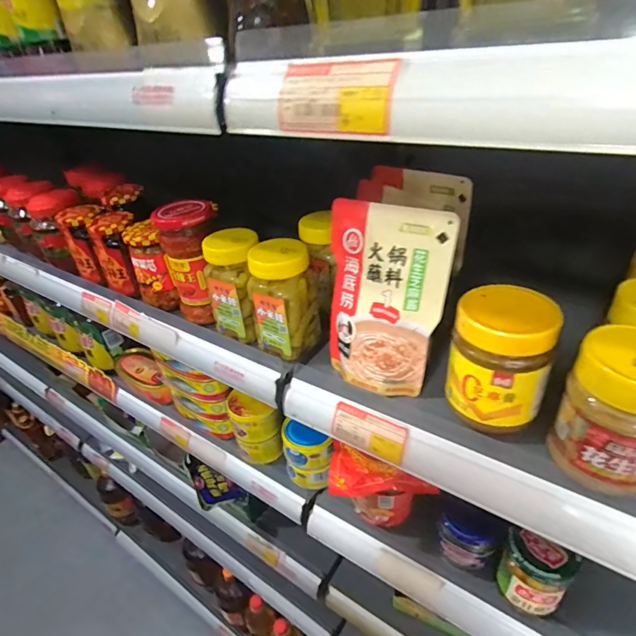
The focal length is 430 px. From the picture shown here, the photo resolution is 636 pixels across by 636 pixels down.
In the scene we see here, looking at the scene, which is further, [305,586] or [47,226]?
[305,586]

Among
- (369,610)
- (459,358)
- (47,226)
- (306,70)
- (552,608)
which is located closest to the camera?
(306,70)

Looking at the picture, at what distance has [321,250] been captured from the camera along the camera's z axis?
0.461 metres

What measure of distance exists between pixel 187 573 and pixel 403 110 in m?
1.439

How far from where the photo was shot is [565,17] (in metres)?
0.198

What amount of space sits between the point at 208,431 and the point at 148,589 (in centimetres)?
114.0

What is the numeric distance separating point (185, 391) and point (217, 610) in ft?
2.893

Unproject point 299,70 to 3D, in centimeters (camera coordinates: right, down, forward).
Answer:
(-1.0, -13.8, 23.8)

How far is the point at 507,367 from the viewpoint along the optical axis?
0.303 m

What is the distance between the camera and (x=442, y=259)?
1.086 ft

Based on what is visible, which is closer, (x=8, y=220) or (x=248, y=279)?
(x=248, y=279)

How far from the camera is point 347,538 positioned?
544 mm

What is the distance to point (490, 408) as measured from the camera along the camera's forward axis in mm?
326

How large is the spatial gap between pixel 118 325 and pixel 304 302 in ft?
0.989

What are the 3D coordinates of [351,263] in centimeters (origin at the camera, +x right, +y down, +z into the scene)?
(3.0, -4.9, 38.0)

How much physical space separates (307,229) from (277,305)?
0.106 metres

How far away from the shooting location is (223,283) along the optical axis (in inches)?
17.44

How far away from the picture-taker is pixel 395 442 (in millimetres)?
359

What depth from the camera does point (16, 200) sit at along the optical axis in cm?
66.1

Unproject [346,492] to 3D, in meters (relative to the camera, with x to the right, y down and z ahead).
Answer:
(0.030, 0.186, 0.453)

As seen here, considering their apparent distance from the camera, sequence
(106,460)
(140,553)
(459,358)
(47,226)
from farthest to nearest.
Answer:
(140,553), (106,460), (47,226), (459,358)

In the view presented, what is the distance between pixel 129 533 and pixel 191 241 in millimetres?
1434

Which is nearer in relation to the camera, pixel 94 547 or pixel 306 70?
pixel 306 70
